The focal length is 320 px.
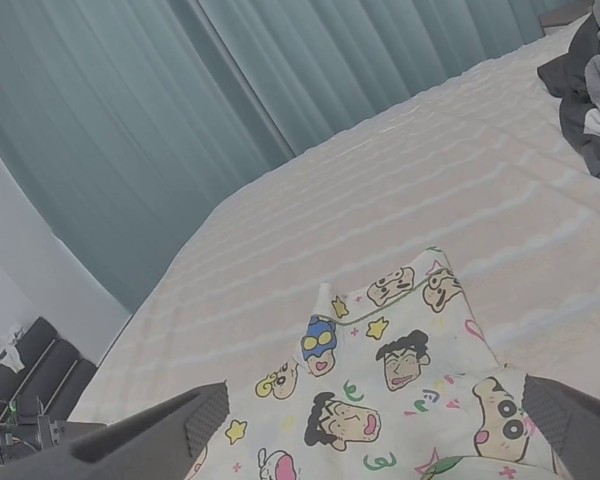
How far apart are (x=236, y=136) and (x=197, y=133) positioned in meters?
0.203

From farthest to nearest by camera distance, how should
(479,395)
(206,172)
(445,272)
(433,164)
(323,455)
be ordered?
(206,172) > (433,164) > (445,272) > (323,455) > (479,395)

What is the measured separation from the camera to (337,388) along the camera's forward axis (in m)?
0.234

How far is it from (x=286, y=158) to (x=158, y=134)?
0.666 metres

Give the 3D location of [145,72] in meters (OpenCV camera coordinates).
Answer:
(-0.754, -0.761, 1.336)

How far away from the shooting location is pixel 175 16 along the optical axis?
3.891 feet

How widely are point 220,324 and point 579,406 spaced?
0.461 meters

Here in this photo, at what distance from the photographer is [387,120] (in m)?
0.876

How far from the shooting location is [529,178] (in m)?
0.288

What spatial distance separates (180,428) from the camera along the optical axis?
7.3 cm

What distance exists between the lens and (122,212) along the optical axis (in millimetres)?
1779

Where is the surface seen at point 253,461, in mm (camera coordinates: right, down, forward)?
(-44, 179, 231)

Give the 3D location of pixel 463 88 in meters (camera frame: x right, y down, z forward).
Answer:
(0.431, -0.417, 0.723)

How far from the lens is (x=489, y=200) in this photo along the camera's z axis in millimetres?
308

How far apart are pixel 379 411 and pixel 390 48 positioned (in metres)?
1.339

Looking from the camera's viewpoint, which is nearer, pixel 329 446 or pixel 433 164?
pixel 329 446

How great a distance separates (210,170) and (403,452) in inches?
61.38

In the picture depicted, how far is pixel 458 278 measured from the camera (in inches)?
10.03

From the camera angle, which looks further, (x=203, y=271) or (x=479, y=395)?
(x=203, y=271)

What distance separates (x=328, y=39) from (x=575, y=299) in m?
1.320

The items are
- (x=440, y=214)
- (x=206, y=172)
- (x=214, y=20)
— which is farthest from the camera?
(x=206, y=172)

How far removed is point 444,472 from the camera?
13.0cm

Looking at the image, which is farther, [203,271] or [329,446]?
[203,271]
